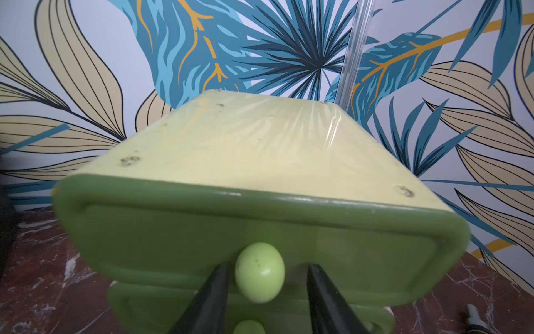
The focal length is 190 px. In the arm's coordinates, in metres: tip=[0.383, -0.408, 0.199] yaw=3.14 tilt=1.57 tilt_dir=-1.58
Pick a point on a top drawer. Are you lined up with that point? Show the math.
Top drawer: pixel (260, 228)
Where the gripper would land if lowered vertically: (266, 272)
Offset right in the image ≈ -0.006 m
Offset up in the image ≈ 0.003 m
Image right, in the arm's axes = (cos(yaw), sin(yaw)) = (cos(3.14), sin(3.14)) = (-1.000, 0.002)
Image up, in the arm's axes = (-sin(yaw), cos(yaw)) = (-0.002, -1.000)
Move = offset right × image right + offset up × image up = -0.006 × (-1.000, 0.002) + 0.003 × (-0.002, -1.000) = (0.006, -0.003) m
Target = tip + move = (0.383, -0.408) + (0.006, -0.003) = (0.389, -0.411) m
Length of the move = √(0.006² + (-0.003)²) = 0.007 m
Lined up (within 0.02 m)? 0.007 < 0.02, so yes
